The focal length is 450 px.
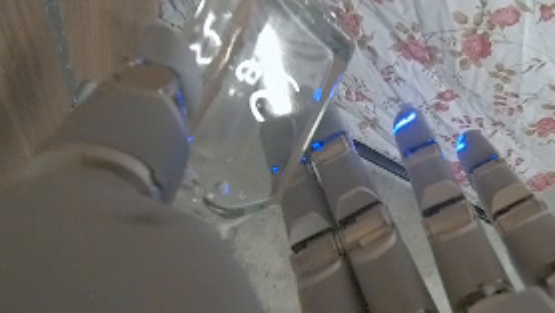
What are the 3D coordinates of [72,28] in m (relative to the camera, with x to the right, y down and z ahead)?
(-0.196, -0.115, 0.553)

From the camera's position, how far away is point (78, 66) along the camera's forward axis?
60.6 cm

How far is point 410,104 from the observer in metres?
0.825

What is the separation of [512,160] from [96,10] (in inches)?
28.61

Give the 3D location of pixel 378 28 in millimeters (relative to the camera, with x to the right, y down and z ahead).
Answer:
(160, -182, 707)

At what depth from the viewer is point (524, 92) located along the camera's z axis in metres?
0.678

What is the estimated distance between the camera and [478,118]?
78.7cm

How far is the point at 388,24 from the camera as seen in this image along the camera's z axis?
690mm

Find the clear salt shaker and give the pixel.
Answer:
(252,86)

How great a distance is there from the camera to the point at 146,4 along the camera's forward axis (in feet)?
2.523

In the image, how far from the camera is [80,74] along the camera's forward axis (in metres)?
0.621

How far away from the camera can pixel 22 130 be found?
52.8 centimetres
